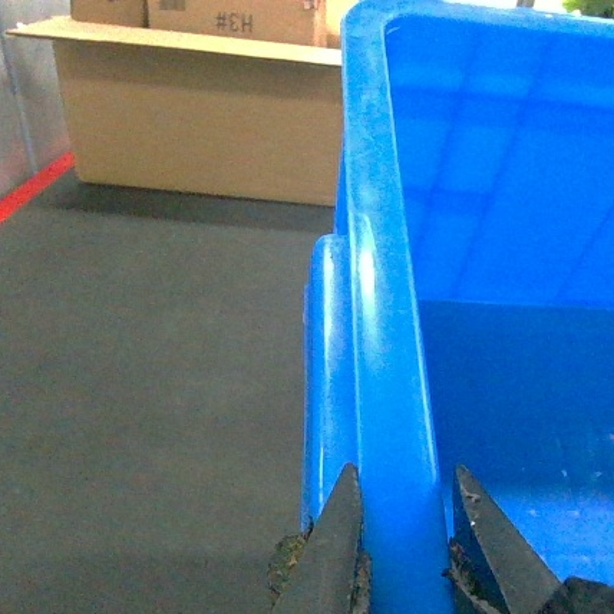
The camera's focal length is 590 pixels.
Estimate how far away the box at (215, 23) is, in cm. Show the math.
Physical size ≈ 27.0 cm
Edge pixels: (149, 23), (324, 23)
Size in pixels = 324 - 149 = 175 px
Depth = focal length × physical size / size in pixels = 590 × 27.0 / 175 = 91.0 cm
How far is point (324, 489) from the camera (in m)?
0.10
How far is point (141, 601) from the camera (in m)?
0.38
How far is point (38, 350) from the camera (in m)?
0.60
